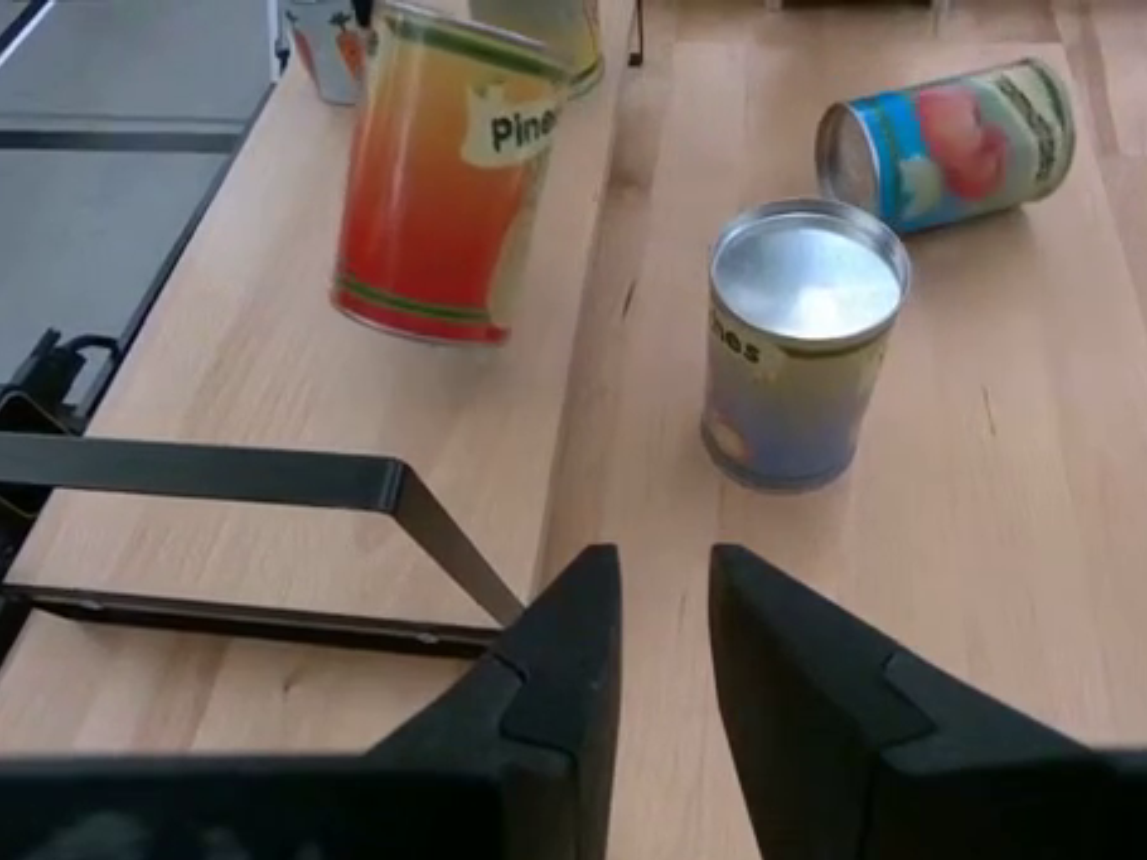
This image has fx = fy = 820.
If I crop a thin strip at a time from the left side, which of the orange can @ (x=465, y=79) or the silver-topped can @ (x=807, y=255) stays in the picture longer?
Answer:
the silver-topped can
Turn this photo 90° to the right: does the orange can @ (x=465, y=79) end up above or below the blue-labelled can @ (x=941, y=152)?
Answer:
above
To drag the blue-labelled can @ (x=941, y=152) toward the centre of the photo, which way should it be pulled, right or left?
Answer:
left
